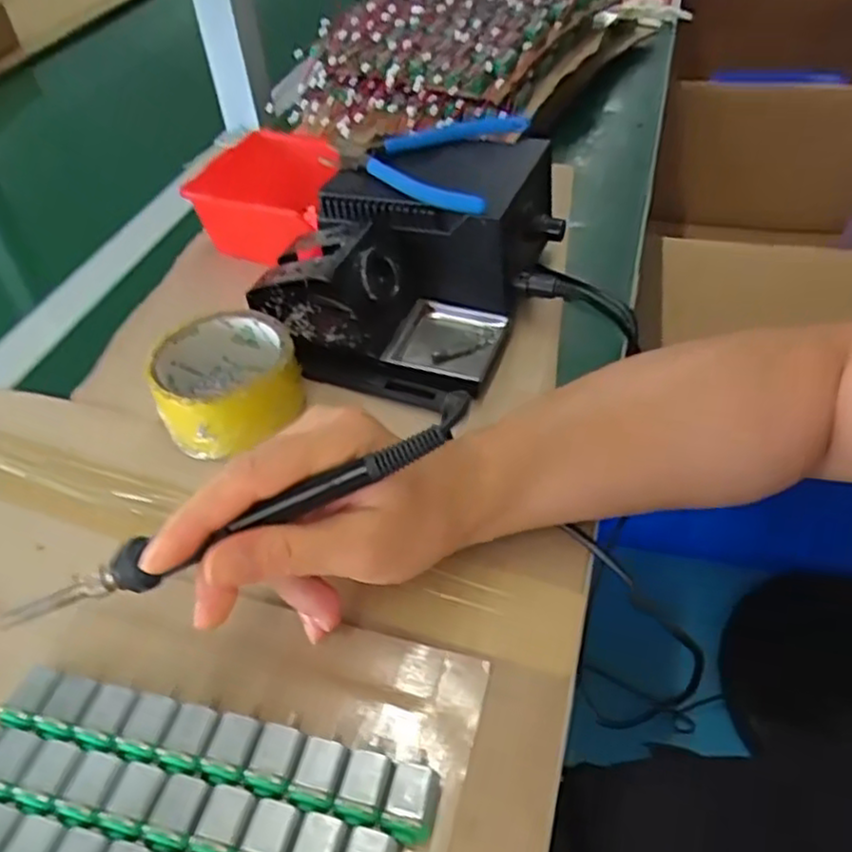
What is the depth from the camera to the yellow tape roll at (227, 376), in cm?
43.4
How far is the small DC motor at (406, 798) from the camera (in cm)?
28.2
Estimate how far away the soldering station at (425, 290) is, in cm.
49.1
